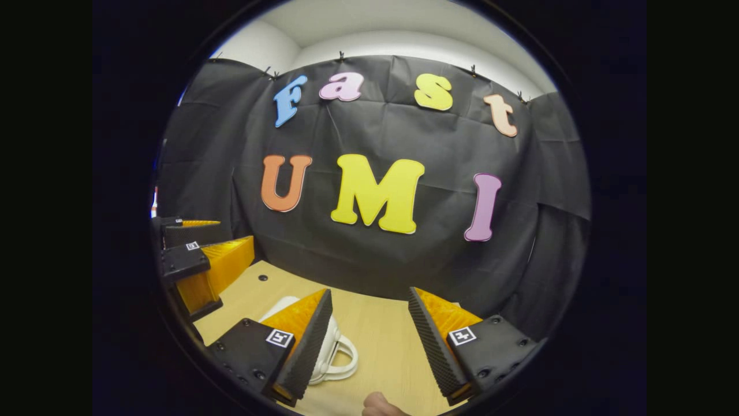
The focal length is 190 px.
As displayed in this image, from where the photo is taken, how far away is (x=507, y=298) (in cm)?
71.7

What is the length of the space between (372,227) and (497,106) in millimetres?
924

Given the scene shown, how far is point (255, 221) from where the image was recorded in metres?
0.90

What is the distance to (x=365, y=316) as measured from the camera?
66.9cm

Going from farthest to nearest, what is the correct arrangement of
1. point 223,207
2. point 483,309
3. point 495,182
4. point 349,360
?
point 223,207
point 483,309
point 495,182
point 349,360

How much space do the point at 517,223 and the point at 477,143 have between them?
0.44 meters

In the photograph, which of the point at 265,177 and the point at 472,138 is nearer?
the point at 472,138

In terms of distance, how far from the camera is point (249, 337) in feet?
0.21

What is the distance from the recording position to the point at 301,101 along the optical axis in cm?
75.7

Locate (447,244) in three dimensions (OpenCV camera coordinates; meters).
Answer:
(0.315, 0.083, 0.677)

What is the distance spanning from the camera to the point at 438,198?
65.8 centimetres

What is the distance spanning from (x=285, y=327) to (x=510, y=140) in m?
1.01

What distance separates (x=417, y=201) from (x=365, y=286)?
0.47 m

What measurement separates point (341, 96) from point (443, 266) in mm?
980

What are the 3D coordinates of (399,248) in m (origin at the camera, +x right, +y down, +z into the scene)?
(0.134, 0.101, 0.714)

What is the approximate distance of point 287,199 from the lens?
82.4cm

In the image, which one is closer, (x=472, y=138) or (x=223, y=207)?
(x=472, y=138)

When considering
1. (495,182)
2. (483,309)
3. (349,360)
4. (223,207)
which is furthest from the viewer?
(223,207)

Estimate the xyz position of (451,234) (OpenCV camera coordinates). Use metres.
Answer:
(0.326, 0.040, 0.666)

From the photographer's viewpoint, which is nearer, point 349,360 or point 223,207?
point 349,360

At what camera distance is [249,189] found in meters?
0.89

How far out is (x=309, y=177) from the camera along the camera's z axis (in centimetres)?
78.5

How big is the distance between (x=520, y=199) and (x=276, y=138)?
125.5cm
